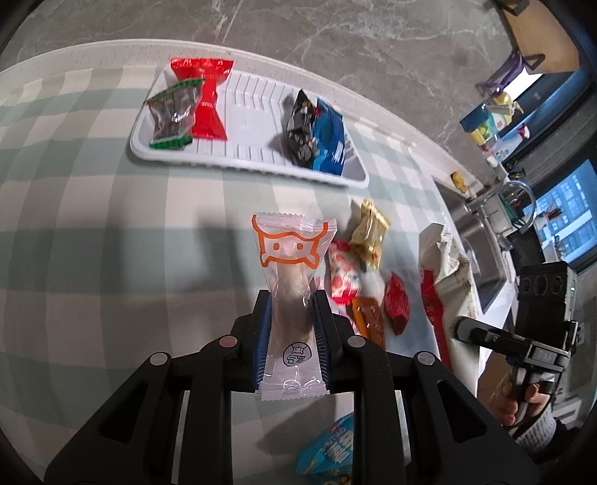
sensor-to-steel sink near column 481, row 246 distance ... 89.4 cm.
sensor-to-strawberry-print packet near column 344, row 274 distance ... 21.8 cm.
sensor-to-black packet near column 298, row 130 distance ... 25.6 cm.
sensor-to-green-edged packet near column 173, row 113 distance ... 16.8 cm.
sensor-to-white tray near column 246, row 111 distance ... 27.5 cm.
